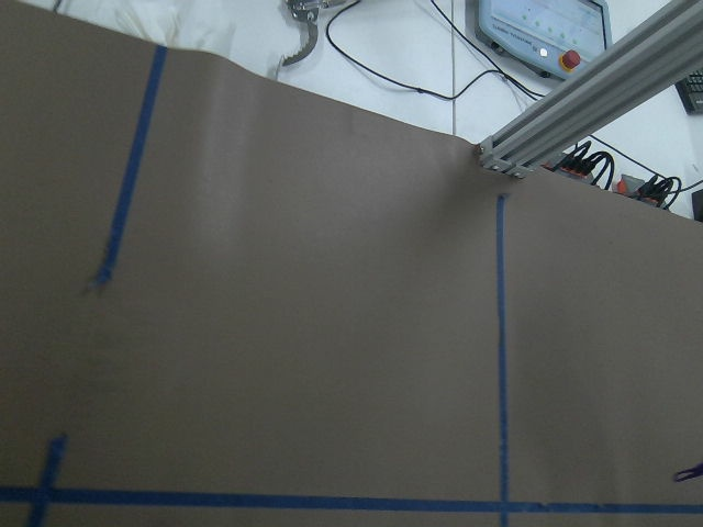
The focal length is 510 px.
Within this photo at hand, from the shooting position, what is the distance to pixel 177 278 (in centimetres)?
43.1

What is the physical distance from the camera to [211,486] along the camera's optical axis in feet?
1.30

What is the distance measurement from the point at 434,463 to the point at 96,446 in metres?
0.29

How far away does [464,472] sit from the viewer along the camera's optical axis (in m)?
0.49

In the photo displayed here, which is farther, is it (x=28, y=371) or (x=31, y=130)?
(x=31, y=130)

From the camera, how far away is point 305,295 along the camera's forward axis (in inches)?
18.72

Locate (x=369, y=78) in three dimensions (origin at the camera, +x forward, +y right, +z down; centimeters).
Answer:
(72.4, 2.5, -26.7)

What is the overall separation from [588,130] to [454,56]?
0.35 m

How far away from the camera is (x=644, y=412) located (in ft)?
2.04

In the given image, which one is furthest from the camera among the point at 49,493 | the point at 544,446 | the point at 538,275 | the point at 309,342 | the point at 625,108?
the point at 538,275

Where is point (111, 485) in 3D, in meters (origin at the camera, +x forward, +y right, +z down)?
(0.370, -0.175, 0.159)

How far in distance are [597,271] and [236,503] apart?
0.51 m

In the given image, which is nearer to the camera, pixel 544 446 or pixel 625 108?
pixel 625 108

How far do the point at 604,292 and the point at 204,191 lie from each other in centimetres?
50.1

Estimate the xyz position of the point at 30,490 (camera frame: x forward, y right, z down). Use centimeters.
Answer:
(34.9, -22.1, 15.4)

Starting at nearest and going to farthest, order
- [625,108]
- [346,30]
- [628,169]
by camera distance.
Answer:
[625,108] → [346,30] → [628,169]

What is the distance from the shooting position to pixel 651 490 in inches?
23.30

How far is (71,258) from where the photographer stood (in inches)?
15.77

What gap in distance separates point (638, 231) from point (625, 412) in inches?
10.17

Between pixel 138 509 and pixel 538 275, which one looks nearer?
pixel 138 509

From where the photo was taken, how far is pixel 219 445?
408 mm

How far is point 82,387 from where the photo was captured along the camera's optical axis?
1.245ft

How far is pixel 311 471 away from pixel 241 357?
0.373 ft
